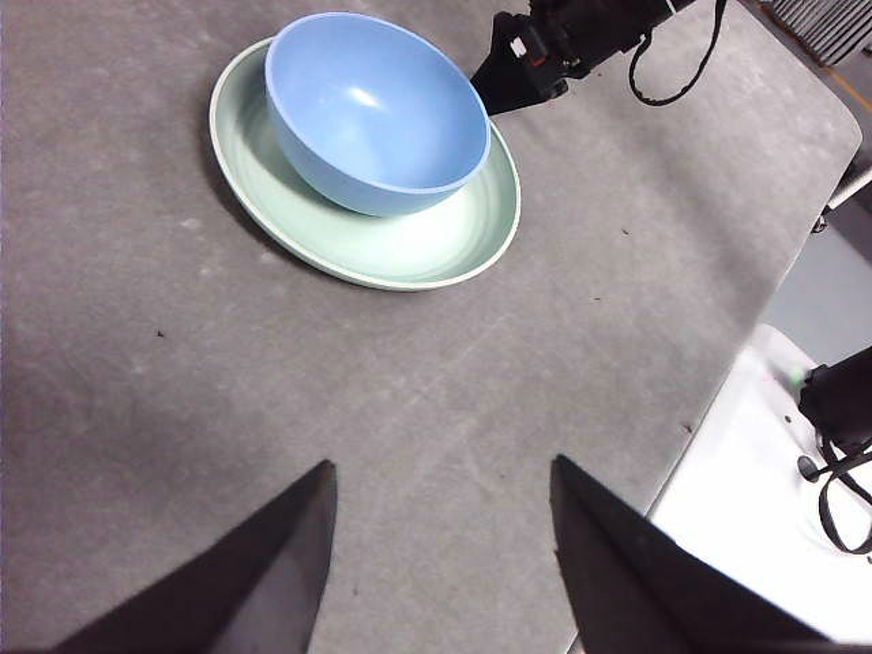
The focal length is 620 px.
**Question:** you're the gripper. is the green plate seen at (408, 245) less than 7 inches from your fingertips? Answer yes or no.
**Answer:** No.

**Question:** Point the gripper at the blue bowl seen at (375, 115): going by the camera picture, up or down?
**Answer:** Up.

**Question:** You're trying to reach the blue bowl seen at (375, 115). Move left or right?
**Answer:** Left.

**Question:** what's the forward distance to the blue bowl seen at (375, 115) from the fingertips along the approach axis
**Answer:** Roughly 13 inches.

